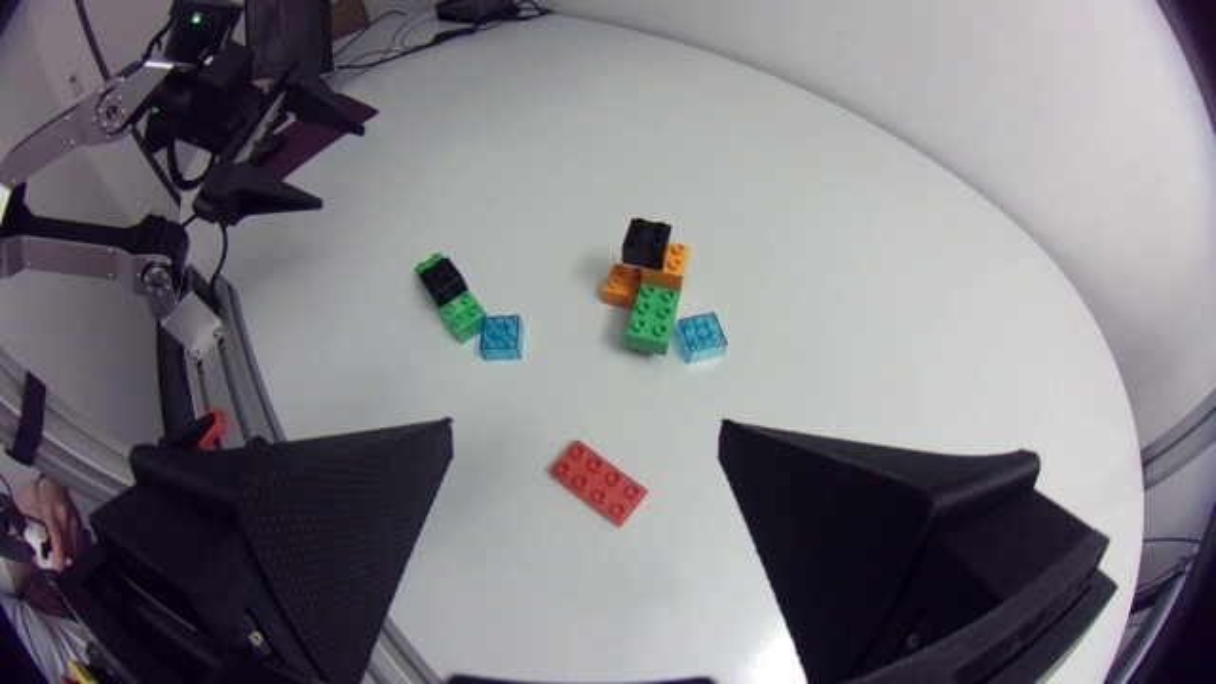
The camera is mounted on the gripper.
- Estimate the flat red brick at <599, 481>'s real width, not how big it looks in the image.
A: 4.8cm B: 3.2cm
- B: 3.2cm
